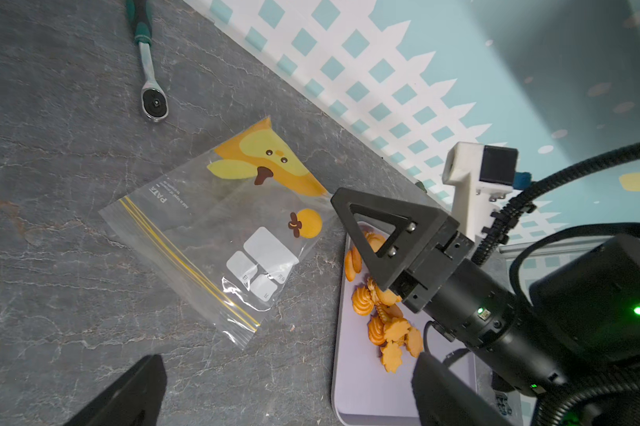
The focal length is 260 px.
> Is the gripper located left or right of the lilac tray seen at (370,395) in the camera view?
Left.
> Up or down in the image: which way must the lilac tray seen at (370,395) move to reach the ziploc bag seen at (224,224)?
Up.
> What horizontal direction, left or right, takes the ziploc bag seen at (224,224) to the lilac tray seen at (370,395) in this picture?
Right.
